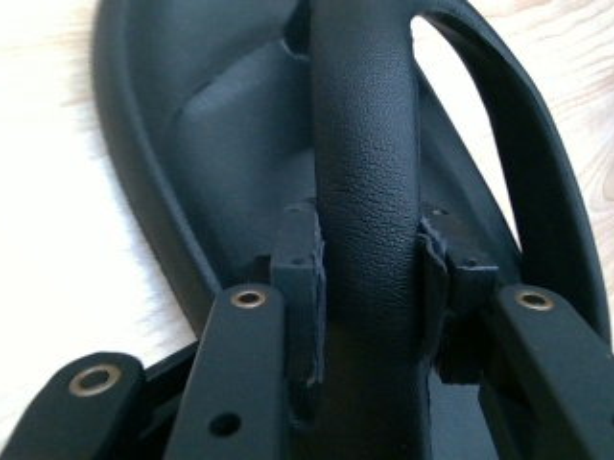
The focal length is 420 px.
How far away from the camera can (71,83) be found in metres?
0.13

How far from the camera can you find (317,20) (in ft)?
0.30

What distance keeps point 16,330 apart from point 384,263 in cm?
9.7

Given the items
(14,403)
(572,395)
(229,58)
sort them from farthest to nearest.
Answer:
(229,58) → (14,403) → (572,395)

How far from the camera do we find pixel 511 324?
65 mm

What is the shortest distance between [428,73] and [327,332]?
149mm

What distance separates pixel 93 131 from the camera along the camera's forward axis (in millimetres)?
131

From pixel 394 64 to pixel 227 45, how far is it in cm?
7.5

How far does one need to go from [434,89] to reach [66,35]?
0.15 metres

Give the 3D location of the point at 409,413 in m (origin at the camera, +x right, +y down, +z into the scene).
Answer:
(0.021, 0.038, 0.085)

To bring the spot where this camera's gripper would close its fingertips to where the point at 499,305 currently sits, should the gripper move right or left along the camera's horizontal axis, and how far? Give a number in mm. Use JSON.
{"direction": "right", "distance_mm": 19}

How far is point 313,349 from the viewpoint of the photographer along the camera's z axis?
7.7 centimetres

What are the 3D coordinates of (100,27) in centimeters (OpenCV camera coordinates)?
(-6.1, -6.0, 12.5)

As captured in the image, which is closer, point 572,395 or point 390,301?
point 572,395

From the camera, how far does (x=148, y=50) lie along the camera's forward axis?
124 mm

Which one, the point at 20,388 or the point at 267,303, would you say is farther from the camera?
the point at 20,388

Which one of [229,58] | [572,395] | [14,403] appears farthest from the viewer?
[229,58]

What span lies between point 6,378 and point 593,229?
241mm

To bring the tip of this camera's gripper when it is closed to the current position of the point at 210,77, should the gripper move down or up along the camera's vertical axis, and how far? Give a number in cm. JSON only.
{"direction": "up", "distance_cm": 4.9}

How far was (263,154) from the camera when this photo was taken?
128 millimetres

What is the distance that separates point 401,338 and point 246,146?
73 millimetres

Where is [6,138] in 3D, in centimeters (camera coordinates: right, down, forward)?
(-8.6, -2.6, 12.2)

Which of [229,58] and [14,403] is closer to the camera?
[14,403]

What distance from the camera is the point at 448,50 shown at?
0.654ft

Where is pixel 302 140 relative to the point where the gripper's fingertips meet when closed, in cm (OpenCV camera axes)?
(-1.6, -3.2, 2.7)

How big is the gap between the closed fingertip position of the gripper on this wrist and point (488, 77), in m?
0.06

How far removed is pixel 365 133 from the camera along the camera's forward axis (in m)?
0.09
